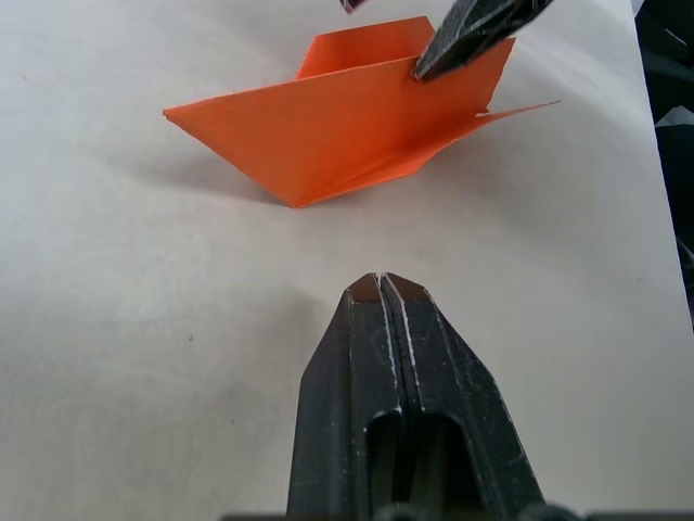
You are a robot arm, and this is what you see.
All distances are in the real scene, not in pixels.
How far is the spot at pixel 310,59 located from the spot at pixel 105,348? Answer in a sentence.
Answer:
Measured point to point, the spot at pixel 310,59 and the spot at pixel 105,348 are 127 mm apart.
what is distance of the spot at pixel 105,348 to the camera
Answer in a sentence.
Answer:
In camera coordinates, the spot at pixel 105,348 has a depth of 101 mm.
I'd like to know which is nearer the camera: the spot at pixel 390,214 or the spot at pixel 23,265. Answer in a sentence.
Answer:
When the spot at pixel 390,214 and the spot at pixel 23,265 are compared by distance to the camera, the closer is the spot at pixel 23,265.
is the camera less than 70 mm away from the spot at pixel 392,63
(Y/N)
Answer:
N
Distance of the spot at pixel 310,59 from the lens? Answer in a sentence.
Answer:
The spot at pixel 310,59 appears at a camera distance of 166 mm.
